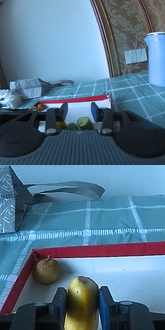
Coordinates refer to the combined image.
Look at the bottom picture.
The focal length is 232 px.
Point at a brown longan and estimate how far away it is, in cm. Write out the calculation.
Position in the image: (47, 271)
Edge pixels: (42, 284), (51, 258)
Apparent size = sqrt((51 - 42)**2 + (284 - 258)**2) = 28 px
Actual size ~ 3.2 cm
Depth = focal length * actual size / apparent size = 232 * 3.2 / 28 = 26.5 cm
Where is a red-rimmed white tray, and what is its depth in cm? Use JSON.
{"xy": [147, 244], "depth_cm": 26.8}
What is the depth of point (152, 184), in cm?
65.3
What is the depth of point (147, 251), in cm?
26.9
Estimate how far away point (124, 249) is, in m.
0.272
